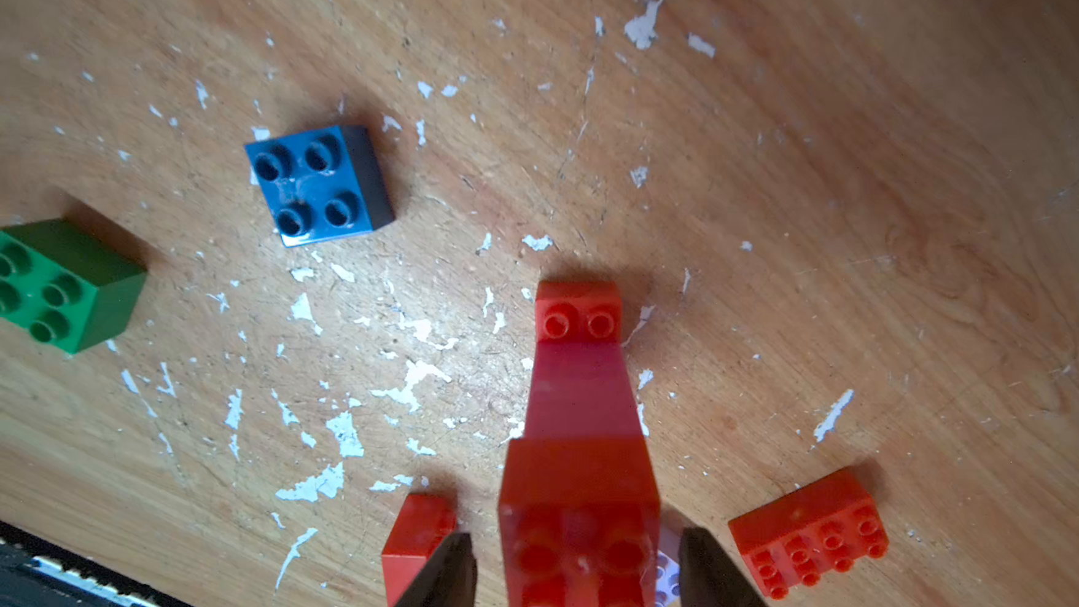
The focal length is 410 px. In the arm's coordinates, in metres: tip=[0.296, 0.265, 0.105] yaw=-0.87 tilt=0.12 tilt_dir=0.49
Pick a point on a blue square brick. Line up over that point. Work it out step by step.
Blue square brick: at (317, 169)
Spot straight below the gripper: (580, 554)
Offset right in the picture ≈ -0.080 m
Offset up in the picture ≈ 0.077 m
Picture right, in the arm's axes = (cos(yaw), sin(yaw)) = (cos(-0.87), sin(-0.87)) = (0.645, -0.764)
Picture up, in the arm's axes = (-sin(yaw), cos(yaw)) = (0.764, 0.645)
Move = offset right × picture right + offset up × picture up = -0.080 × (0.645, -0.764) + 0.077 × (0.764, 0.645) = (0.007, 0.111) m
Target = tip + move = (0.296, 0.265) + (0.007, 0.111) = (0.303, 0.376) m
Distance to move = √(0.007² + 0.111²) = 0.111 m
Lined up before moving (within 0.02 m)? 0.111 ≥ 0.02, so no
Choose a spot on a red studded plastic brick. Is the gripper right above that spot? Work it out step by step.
Red studded plastic brick: at (808, 535)
Spot straight below the gripper: (580, 554)
Offset right in the picture ≈ 0.109 m
Offset up in the picture ≈ -0.075 m, after correcting for the viewing angle (in raw pixels, the point is above the landing spot)
Picture right, in the arm's axes = (cos(yaw), sin(yaw)) = (cos(-0.87), sin(-0.87)) = (0.645, -0.764)
Picture up, in the arm's axes = (-sin(yaw), cos(yaw)) = (0.764, 0.645)
Move = offset right × picture right + offset up × picture up = 0.109 × (0.645, -0.764) + (-0.075) × (0.764, 0.645) = (0.013, -0.132) m
Target = tip + move = (0.296, 0.265) + (0.013, -0.132) = (0.309, 0.133) m
Distance to move = √(0.013² + (-0.132)²) = 0.133 m
Lined up (within 0.02 m)? 0.133 ≥ 0.02, so no
